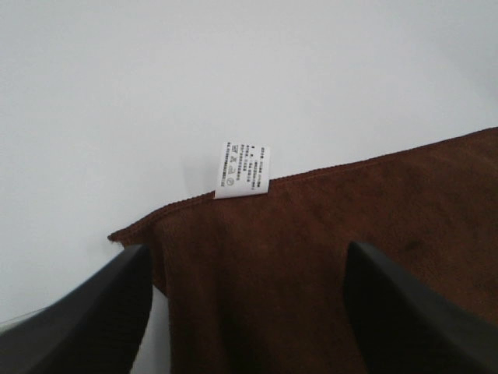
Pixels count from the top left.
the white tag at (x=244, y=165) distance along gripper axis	84 mm
